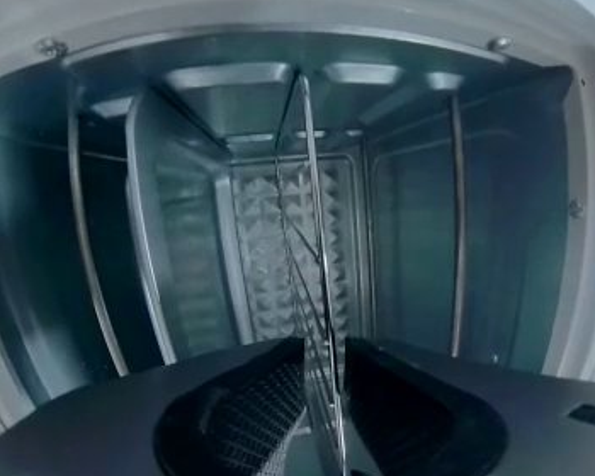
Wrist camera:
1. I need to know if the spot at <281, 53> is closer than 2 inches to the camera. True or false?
False
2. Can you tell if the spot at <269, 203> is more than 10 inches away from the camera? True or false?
True
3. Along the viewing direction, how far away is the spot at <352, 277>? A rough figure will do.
12 inches
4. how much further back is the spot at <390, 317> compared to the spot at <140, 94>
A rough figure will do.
7 inches
